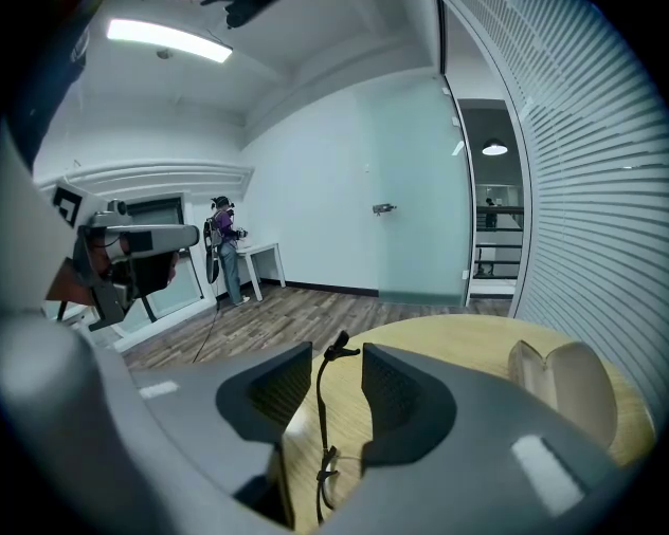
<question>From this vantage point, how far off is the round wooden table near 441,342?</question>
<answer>Somewhere near 0.8 ft.</answer>
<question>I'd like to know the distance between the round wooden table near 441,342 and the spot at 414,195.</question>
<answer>Straight line: 4.7 ft.</answer>
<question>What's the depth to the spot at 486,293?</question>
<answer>4.3 ft from the camera.</answer>
